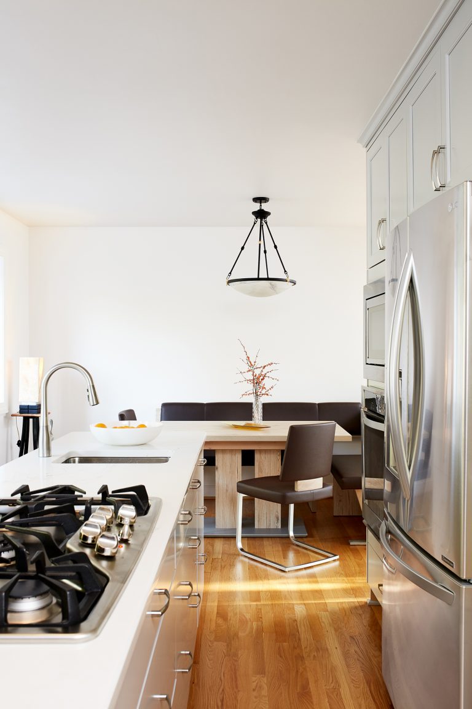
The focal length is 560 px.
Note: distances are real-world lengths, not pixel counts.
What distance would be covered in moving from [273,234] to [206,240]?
704mm

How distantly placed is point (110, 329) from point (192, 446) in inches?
145

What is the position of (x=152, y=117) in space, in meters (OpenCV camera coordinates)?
(-0.46, -1.31, 3.12)

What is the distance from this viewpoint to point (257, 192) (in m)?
4.60

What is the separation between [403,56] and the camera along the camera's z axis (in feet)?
8.08

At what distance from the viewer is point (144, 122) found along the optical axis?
3188 mm

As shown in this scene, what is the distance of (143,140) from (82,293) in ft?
9.28

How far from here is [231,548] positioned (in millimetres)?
3805

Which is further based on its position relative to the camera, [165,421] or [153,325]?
[153,325]

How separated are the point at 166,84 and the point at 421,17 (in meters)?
1.19

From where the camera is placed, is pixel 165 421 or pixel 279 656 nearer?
pixel 279 656

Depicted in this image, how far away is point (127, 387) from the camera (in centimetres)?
596

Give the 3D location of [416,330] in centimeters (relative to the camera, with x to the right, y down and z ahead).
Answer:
(54, -7, 168)

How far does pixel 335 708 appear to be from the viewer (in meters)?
2.04

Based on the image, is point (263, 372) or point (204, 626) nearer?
point (204, 626)

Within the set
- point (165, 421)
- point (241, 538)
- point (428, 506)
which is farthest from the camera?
point (165, 421)

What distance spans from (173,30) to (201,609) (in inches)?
105

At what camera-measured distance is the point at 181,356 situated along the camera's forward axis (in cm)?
596

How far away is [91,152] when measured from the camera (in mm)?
3680

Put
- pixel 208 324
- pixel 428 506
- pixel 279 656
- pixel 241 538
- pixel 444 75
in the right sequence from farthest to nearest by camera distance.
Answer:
1. pixel 208 324
2. pixel 241 538
3. pixel 279 656
4. pixel 444 75
5. pixel 428 506

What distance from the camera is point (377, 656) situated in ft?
7.88

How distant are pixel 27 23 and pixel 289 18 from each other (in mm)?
1030

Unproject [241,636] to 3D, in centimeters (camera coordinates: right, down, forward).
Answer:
(3, 130, 259)
